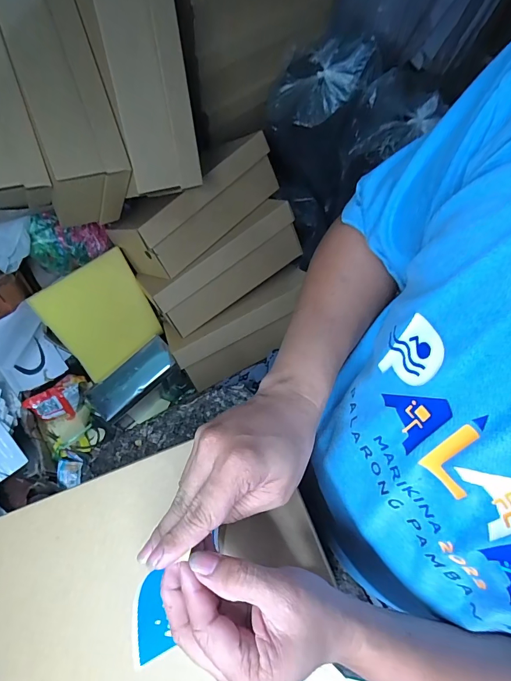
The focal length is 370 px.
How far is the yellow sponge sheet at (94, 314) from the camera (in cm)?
85.6
